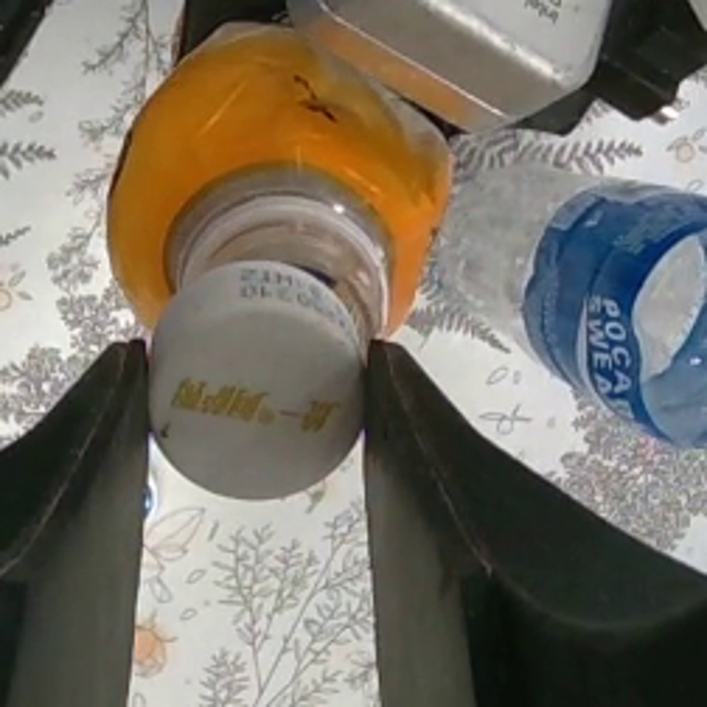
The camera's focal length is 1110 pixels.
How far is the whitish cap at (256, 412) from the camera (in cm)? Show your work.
Actual size ≈ 3.1 cm
Edge pixels: (256, 262), (256, 497)
Apparent size = 497 - 262 = 235 px
Depth = focal length × actual size / apparent size = 1110 × 3.1 / 235 = 14.6 cm
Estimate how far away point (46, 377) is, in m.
0.408
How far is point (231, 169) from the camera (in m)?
0.173
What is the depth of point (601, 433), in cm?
44.9
